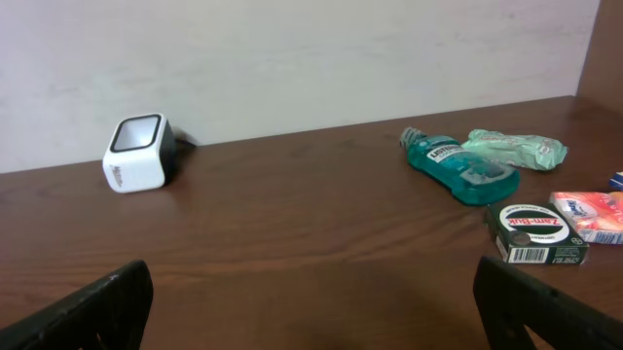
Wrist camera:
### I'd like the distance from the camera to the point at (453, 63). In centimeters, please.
Depth: 55.8 cm.

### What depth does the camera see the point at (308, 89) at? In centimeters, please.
Maybe 55.1 cm.

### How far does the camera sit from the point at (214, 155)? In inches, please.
Maybe 22.6 in.

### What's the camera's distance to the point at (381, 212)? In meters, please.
That's 0.378 m.

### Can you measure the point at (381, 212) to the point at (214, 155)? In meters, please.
Roughly 0.332 m in a straight line.

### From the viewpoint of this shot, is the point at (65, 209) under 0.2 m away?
No.

